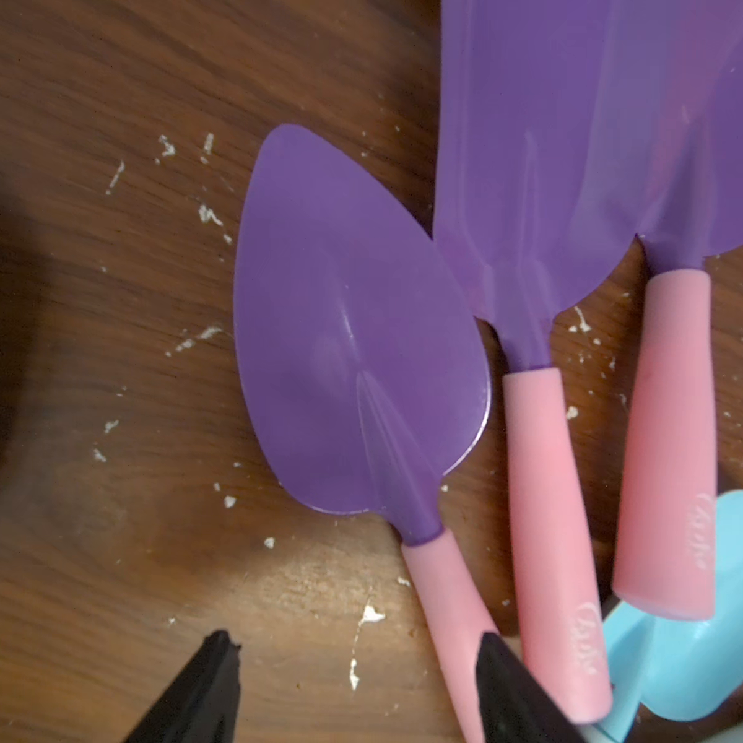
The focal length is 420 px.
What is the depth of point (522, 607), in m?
0.134
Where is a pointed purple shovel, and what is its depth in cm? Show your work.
Position in the image: (353, 360)
Endpoints: (268, 462), (488, 407)
Size in the image = √((488 − 268)² + (462 − 407)²) = 227 px
True size ≈ 7.0 cm
Distance from the camera = focal length × true size / size in the image = 420 × 7.0 / 227 = 13.0 cm
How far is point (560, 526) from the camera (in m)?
0.127
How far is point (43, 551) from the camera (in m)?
0.120
